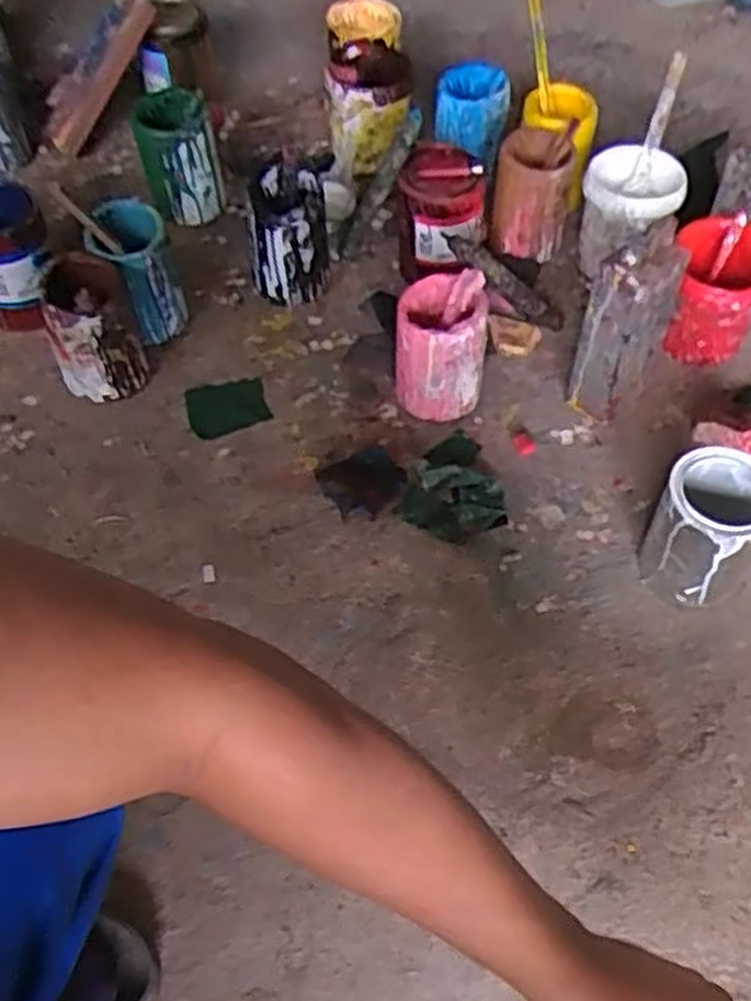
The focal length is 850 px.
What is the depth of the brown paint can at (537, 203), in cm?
110.7
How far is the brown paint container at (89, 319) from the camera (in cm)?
98.7
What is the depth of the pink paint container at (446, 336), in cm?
99.3
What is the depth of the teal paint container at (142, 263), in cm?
103.4
